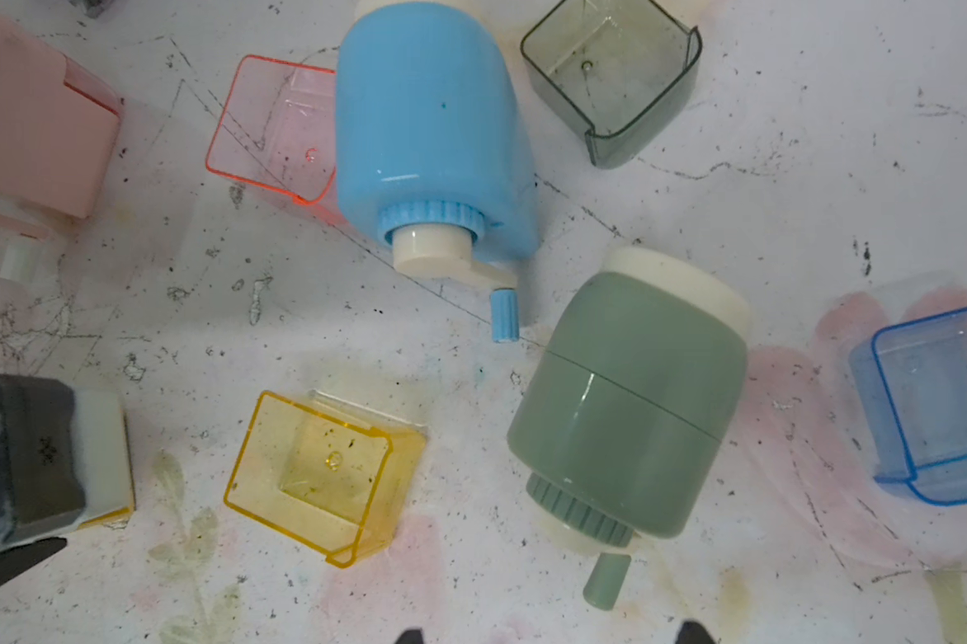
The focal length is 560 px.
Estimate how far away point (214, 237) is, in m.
0.260
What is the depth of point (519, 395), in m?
0.233
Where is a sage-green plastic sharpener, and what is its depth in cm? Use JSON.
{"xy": [631, 397], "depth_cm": 14.2}
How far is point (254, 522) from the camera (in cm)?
24.1
